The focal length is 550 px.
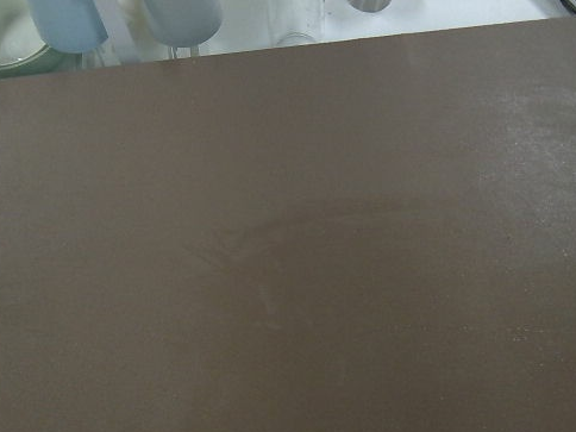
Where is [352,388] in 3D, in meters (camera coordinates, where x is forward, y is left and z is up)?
(0.389, -0.046, -0.123)

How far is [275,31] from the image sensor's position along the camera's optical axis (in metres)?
0.526

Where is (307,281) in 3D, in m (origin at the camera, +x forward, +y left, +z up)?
(0.415, -0.015, -0.049)

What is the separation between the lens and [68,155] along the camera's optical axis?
44.5 centimetres

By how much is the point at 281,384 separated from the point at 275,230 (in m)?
0.115

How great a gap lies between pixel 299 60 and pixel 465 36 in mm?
152

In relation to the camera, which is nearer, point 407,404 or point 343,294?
point 407,404

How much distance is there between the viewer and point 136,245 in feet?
1.380

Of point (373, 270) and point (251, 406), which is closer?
point (251, 406)

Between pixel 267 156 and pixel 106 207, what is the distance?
0.429ft

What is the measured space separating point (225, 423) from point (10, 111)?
0.301 meters

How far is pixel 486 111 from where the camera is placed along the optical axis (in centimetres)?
46.8

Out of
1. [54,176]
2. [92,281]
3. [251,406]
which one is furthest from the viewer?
[54,176]

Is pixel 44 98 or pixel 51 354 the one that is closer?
pixel 51 354

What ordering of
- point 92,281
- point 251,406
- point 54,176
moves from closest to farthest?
point 251,406 < point 92,281 < point 54,176

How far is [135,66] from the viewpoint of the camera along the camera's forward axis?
1.557 ft

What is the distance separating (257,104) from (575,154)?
0.881 feet

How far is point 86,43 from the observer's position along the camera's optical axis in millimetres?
468

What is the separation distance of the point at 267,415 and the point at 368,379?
76mm

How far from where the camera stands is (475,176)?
0.447 m

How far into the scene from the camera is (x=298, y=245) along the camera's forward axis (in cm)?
42.4

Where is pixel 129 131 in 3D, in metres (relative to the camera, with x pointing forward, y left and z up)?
(0.453, 0.128, 0.068)

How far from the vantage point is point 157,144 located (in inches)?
17.71
